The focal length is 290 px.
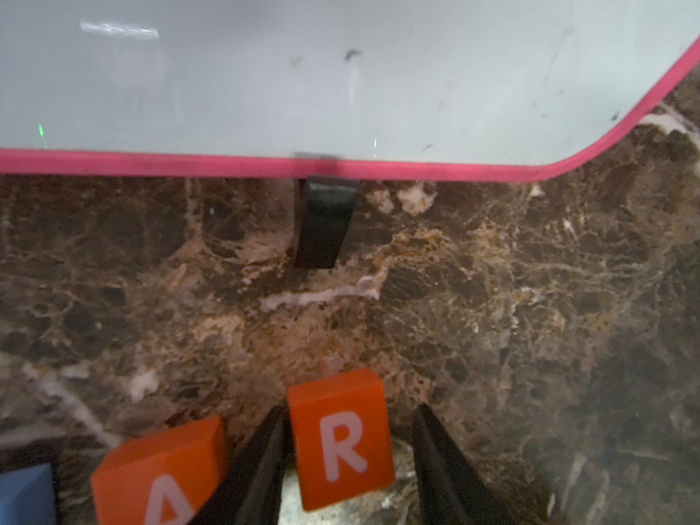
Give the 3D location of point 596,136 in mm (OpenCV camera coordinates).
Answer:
(83, -40, 98)

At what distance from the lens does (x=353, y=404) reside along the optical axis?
3.60 inches

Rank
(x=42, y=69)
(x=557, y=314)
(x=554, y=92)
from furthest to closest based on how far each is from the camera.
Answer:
(x=557, y=314) → (x=554, y=92) → (x=42, y=69)

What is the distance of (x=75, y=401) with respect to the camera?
87 mm

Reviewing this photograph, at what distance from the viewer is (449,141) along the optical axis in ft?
0.29

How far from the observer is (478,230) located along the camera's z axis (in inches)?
4.81

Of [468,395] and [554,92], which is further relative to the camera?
[468,395]

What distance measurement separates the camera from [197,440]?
0.269 ft

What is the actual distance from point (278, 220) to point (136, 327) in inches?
2.11

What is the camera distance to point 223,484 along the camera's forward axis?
66 mm

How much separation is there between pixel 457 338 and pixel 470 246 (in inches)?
1.38

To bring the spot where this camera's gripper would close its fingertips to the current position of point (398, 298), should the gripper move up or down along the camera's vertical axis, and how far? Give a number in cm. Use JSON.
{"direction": "up", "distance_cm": 3.6}

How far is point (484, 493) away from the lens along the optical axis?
0.207ft

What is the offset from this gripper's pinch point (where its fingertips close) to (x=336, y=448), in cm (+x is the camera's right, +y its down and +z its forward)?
(-0.4, 0.4, -0.7)

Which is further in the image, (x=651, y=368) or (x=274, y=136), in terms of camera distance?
(x=651, y=368)

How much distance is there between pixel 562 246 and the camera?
0.434 feet

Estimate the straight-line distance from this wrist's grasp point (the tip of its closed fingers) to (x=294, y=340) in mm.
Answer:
30

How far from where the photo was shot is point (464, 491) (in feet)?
0.21

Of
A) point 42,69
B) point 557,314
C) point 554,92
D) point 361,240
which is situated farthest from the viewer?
point 557,314

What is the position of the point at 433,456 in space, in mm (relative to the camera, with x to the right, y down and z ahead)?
(21, 46, 76)

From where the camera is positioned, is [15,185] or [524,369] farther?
[524,369]

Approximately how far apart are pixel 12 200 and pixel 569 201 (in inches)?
8.07

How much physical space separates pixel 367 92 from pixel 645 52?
0.249ft

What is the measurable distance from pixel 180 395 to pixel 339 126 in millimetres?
90

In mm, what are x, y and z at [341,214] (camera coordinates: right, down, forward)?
(-2, -12, 77)

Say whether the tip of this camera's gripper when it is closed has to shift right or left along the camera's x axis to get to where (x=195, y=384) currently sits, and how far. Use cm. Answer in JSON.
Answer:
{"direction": "left", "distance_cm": 4.9}

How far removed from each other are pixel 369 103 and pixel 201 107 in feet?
0.13
